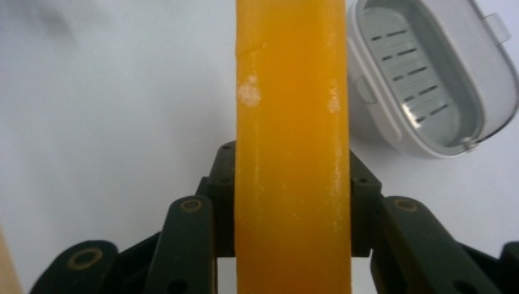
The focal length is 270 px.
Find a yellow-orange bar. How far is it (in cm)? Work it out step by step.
Position in the image: (293, 161)
Edge pixels: (236, 147), (348, 147)
Size in the image = 348 - 236 = 112 px
Physical size ≈ 3.0 cm
Distance from the camera = focal length × physical size / size in the image = 270 × 3.0 / 112 = 7.2 cm
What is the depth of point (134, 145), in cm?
19.6
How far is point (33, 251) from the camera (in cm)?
17.8
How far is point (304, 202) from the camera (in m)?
0.069
